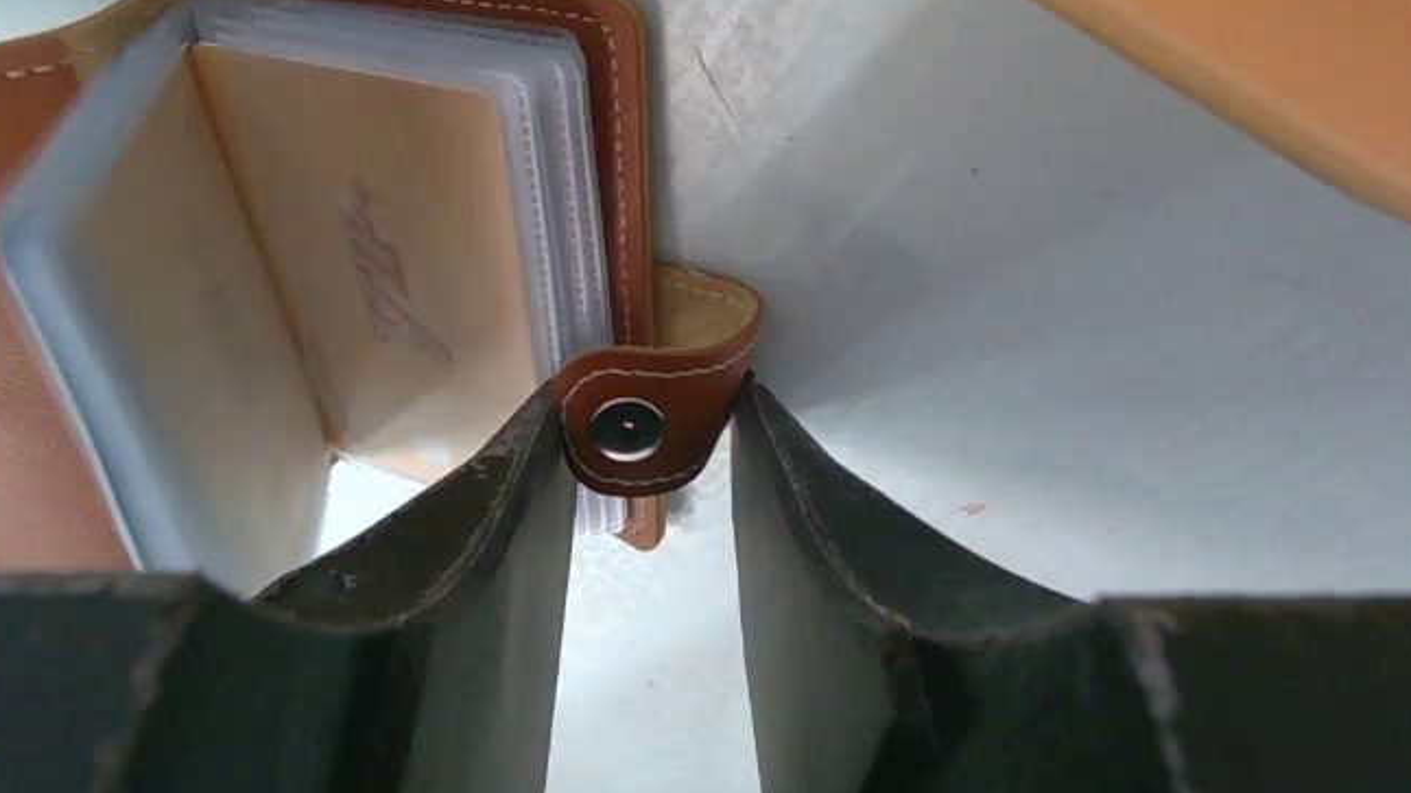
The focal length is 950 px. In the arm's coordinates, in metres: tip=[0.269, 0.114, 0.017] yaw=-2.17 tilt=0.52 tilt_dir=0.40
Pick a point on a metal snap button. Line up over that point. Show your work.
Metal snap button: pixel (623, 422)
Where the gripper would land: (651, 397)
Error right in the image ≈ 0.002 m
Error up in the image ≈ 0.008 m (as if seen from straight overhead; perspective puts the point's pixel below the landing spot)
Image right, in the arm's axes = (cos(yaw), sin(yaw)) = (cos(-2.17), sin(-2.17)) = (-0.564, -0.826)
Image up, in the arm's axes = (-sin(yaw), cos(yaw)) = (0.826, -0.564)
Move = error right * image right + error up * image up = 0.002 * (-0.564, -0.826) + 0.008 * (0.826, -0.564) = (0.005, -0.006) m
Target = tip + move = (0.269, 0.114) + (0.005, -0.006) = (0.274, 0.108) m
Distance to move = sqrt(0.005^2 + (-0.006)^2) = 0.008 m
Lined up before the move (within 0.02 m)? 0.008 < 0.02, so yes
